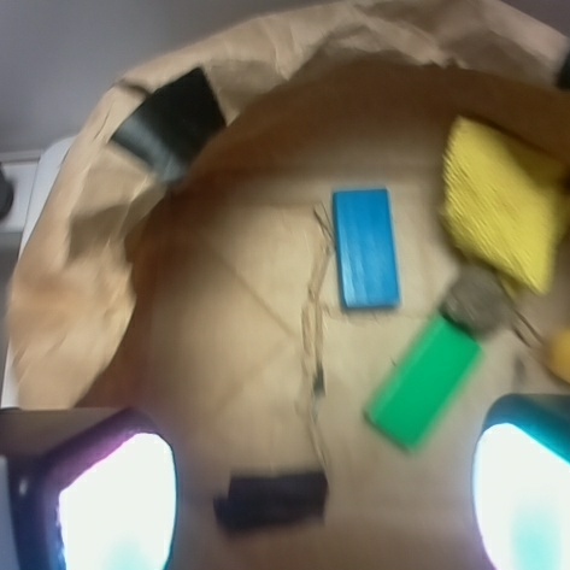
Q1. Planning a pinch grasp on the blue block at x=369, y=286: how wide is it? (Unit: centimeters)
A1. 3.0

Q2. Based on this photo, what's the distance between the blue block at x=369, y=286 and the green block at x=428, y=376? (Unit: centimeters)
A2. 5.2

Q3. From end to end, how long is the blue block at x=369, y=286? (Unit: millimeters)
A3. 62

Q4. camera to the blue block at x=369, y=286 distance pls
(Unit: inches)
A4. 7.9

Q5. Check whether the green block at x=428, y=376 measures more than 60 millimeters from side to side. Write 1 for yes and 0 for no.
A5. 0

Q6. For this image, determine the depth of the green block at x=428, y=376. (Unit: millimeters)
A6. 191

